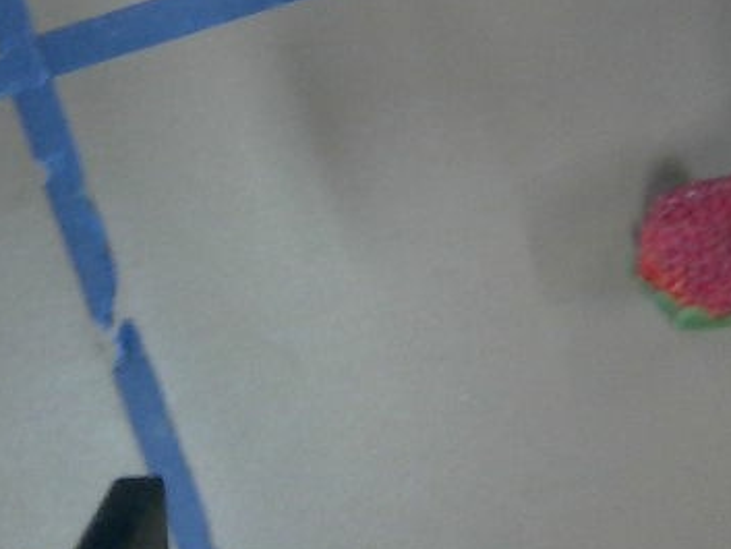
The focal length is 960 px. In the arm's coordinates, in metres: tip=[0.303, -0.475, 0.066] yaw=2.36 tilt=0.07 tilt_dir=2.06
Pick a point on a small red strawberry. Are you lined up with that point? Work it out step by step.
Small red strawberry: pixel (715, 233)
Going straight down, the gripper lands at: (412, 348)
Gap right in the picture ≈ 0.063 m
Gap up in the picture ≈ 0.033 m
Picture right, in the arm's axes = (cos(yaw), sin(yaw)) = (cos(2.36), sin(2.36)) = (-0.710, 0.704)
Picture up, in the arm's axes = (-sin(yaw), cos(yaw)) = (-0.704, -0.710)
Move = gap right × picture right + gap up × picture up = 0.063 × (-0.710, 0.704) + 0.033 × (-0.704, -0.710) = (-0.068, 0.021) m
Target = tip + move = (0.303, -0.475) + (-0.068, 0.021) = (0.235, -0.454) m
Length of the move = √((-0.068)² + 0.021²) = 0.071 m
Lined up (within 0.02 m)? 0.071 ≥ 0.02, so no
